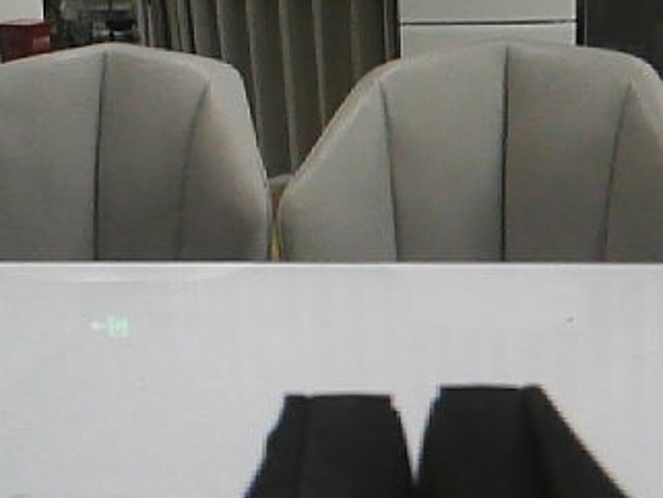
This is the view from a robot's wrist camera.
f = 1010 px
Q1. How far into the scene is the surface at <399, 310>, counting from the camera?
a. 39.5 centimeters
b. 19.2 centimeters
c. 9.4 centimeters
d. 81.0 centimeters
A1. d.

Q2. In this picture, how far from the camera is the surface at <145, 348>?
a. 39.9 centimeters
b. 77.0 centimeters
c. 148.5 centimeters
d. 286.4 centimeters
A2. b.

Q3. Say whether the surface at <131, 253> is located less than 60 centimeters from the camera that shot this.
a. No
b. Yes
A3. a.

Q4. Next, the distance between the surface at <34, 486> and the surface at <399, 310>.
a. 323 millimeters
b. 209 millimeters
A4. a.

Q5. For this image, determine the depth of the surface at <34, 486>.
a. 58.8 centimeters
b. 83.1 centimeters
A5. a.

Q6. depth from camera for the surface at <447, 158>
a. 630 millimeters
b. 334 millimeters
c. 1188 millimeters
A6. c.

